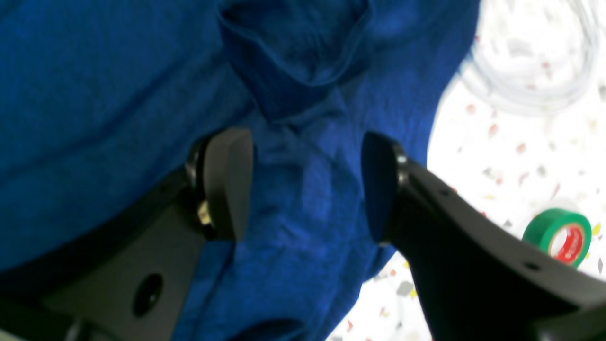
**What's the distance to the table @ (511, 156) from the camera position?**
19.0 cm, roughly.

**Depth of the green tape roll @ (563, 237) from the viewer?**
19.5 cm from the camera.

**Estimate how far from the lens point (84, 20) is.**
Around 14.9 cm.

